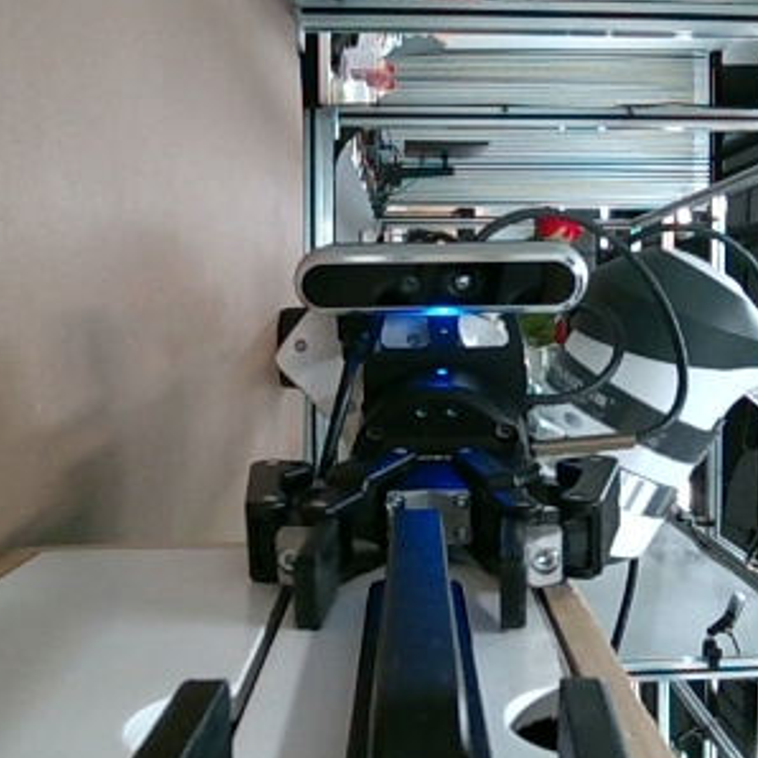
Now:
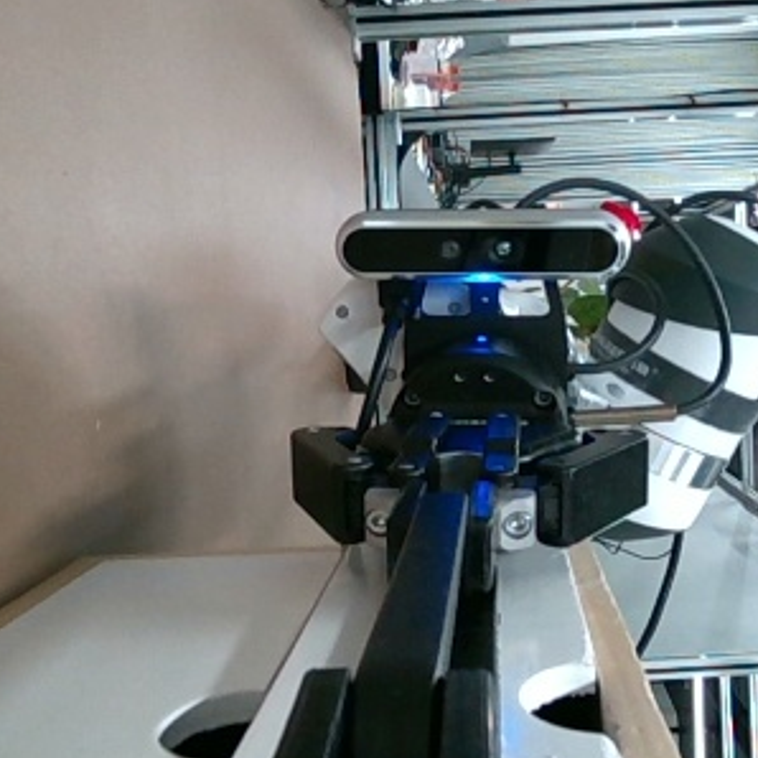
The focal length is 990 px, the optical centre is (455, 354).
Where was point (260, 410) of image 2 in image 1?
[198, 402]
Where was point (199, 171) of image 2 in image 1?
[147, 152]
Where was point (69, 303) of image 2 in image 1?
[14, 282]
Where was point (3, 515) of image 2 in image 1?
out of view
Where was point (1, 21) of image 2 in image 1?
out of view
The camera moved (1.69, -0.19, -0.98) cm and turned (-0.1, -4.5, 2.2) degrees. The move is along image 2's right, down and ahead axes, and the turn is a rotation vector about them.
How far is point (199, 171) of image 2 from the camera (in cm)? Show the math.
Same point in image 1: (147, 152)
Lens distortion: small
Corrected for the turn = (147, 152) rotated by (0.1, 4.5, -2.2) degrees = (223, 165)
Shift in x = 223 - 199 = 24 px
Pixels from centre = 223 - 455 = -232 px
Depth = (focal length * move right - pixels from centre * move ahead) / shift = (990 * 1.69 - (-232) * (-0.98)) / 24 = (1673.1 - 227.36) / 24 = 1445.74 / 24 = 60.2 cm
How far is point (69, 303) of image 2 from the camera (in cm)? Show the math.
Same point in image 1: (14, 282)
Lens distortion: small
Corrected for the turn = (14, 282) rotated by (0.1, 4.5, -2.2) degrees = (102, 298)
Shift in x = 102 - 69 = 33 px
Pixels from centre = 102 - 455 = -353 px
Depth = (focal length * move right - pixels from centre * move ahead) / shift = (990 * 1.69 - (-353) * (-0.98)) / 33 = (1673.1 - 345.94) / 33 = 1327.16 / 33 = 40.2 cm
